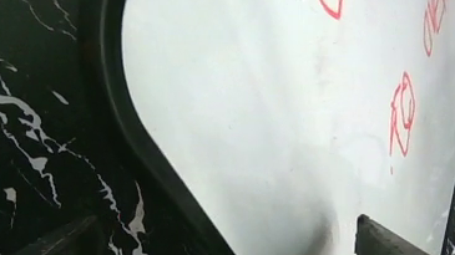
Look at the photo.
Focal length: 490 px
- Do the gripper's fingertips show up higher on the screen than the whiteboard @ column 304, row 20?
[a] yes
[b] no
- b
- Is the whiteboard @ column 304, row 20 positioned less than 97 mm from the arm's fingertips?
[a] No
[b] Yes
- b
